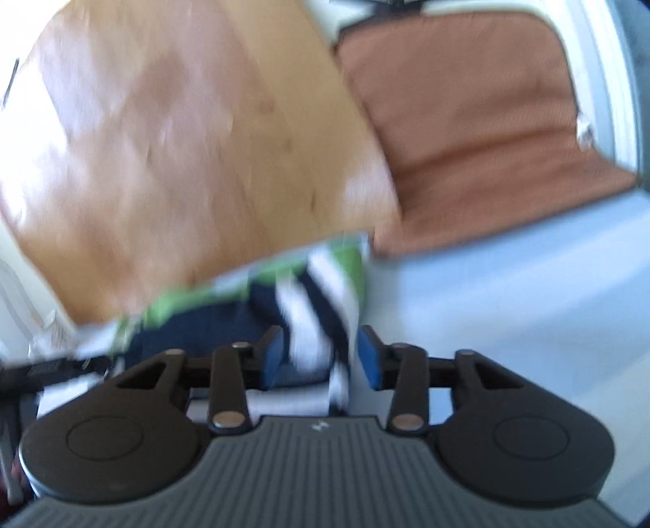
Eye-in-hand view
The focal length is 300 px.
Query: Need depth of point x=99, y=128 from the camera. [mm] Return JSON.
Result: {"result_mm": 282}
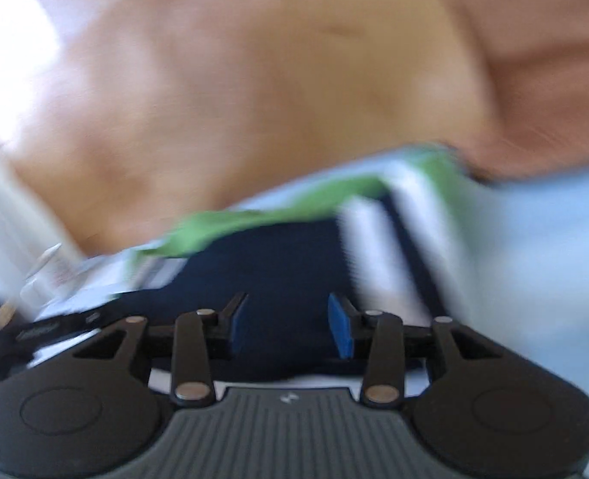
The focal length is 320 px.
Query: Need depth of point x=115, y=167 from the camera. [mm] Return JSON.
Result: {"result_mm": 347}
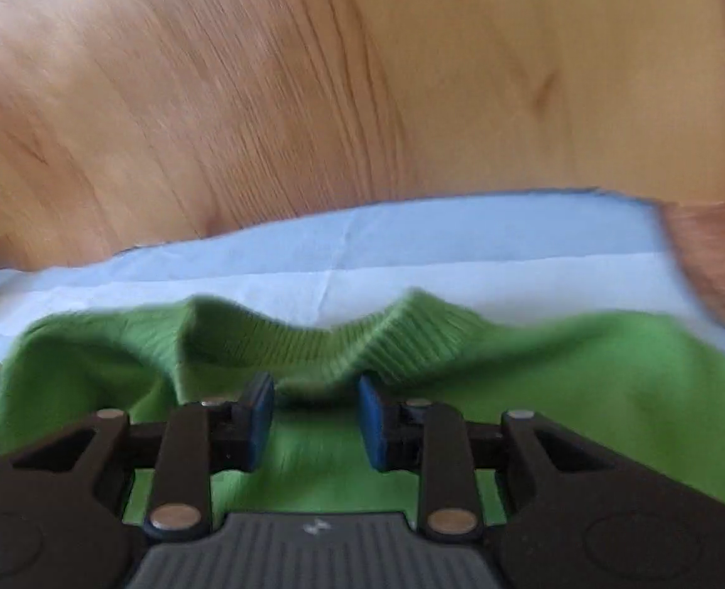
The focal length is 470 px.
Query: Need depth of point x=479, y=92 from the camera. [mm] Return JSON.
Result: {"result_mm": 183}
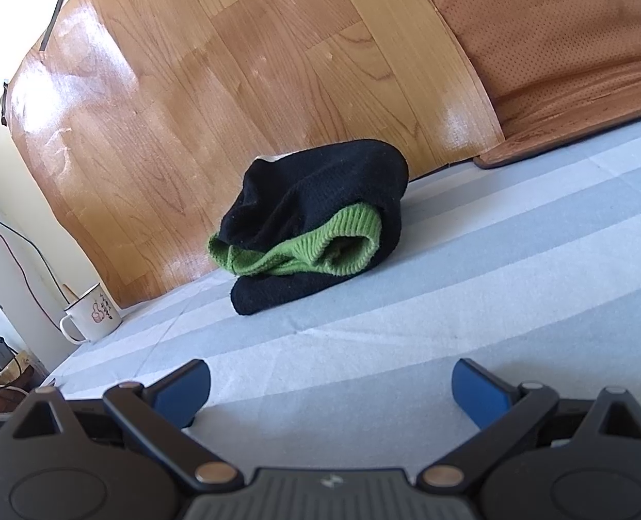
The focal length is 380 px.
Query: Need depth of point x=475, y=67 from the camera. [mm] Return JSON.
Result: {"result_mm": 336}
